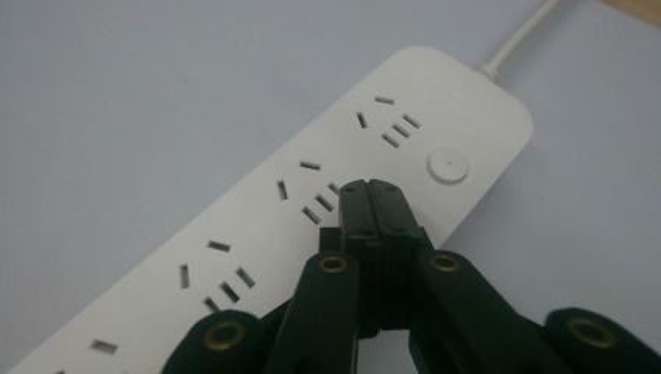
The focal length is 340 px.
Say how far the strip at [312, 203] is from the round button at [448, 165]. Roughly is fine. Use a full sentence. The estimated distance from the round button at [448, 165] to the strip at [312, 203] is 2 inches.
